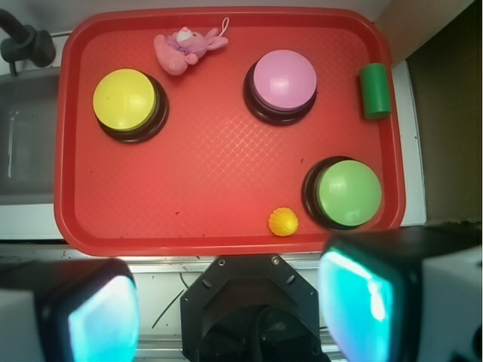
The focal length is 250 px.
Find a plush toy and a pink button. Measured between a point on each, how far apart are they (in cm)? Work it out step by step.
Plush toy: at (183, 48), depth ≈ 28.3 cm
Pink button: at (283, 84), depth ≈ 27.8 cm
Gap in the image plane ≈ 12.2 cm
Depth gap = 28.3 − 27.8 = 0.5 cm
Total distance = √(gap in the image plane² + depth gap²) = √(12.2² + 0.5²) = 12.2 cm
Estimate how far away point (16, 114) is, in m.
0.334
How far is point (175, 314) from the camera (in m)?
0.292
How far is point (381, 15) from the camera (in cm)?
31.0
